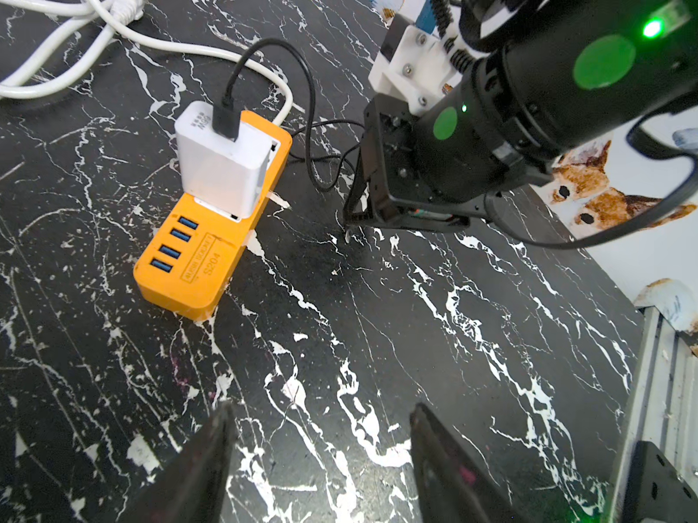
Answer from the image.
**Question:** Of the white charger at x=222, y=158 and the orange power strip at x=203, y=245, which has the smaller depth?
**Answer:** the white charger

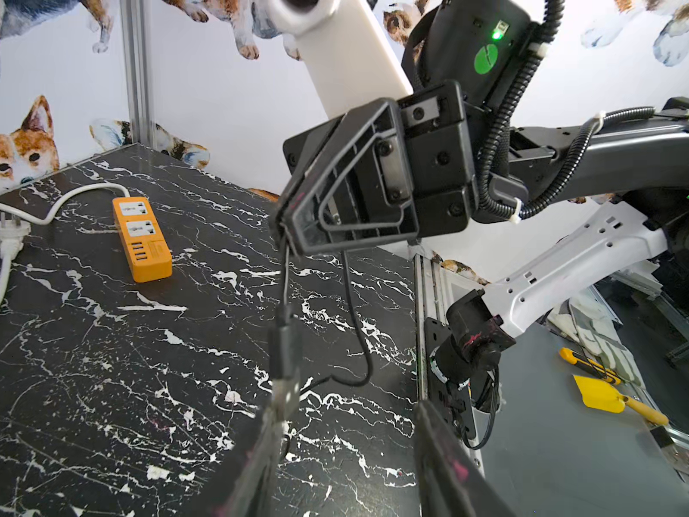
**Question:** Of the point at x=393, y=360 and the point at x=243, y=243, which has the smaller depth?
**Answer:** the point at x=393, y=360

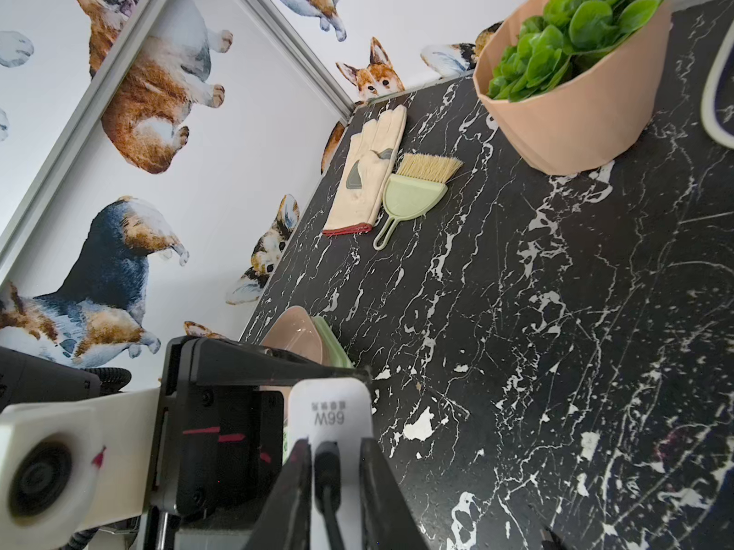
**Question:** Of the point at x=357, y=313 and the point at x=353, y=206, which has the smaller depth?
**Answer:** the point at x=357, y=313

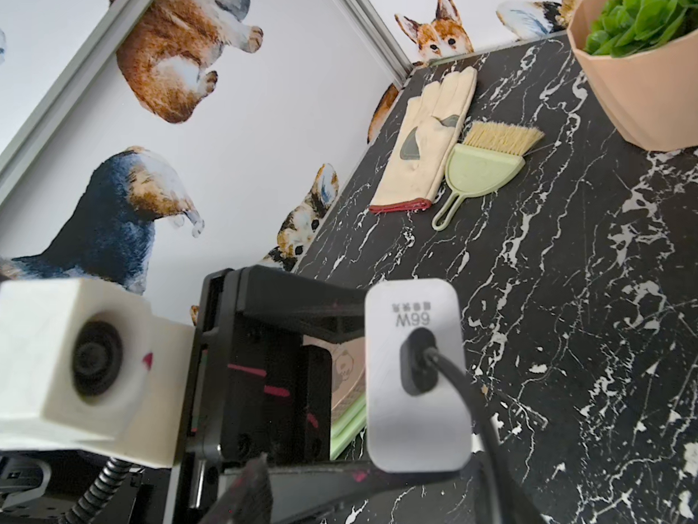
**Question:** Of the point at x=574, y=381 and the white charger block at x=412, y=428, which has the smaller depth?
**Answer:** the white charger block at x=412, y=428

